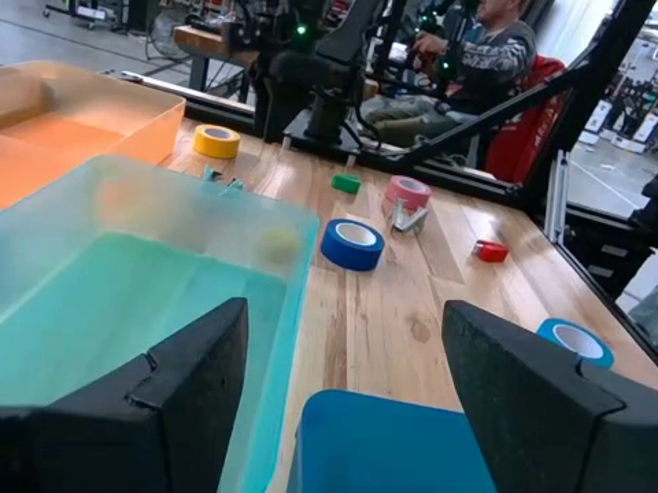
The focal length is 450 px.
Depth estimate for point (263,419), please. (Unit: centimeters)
24.6 cm
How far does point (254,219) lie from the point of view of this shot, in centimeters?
36.3 cm
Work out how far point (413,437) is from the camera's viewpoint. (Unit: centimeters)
22.7 cm
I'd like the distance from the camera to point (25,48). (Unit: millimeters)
3061 mm
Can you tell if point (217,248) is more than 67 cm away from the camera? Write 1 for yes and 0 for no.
0
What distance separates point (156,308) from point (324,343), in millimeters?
119 mm
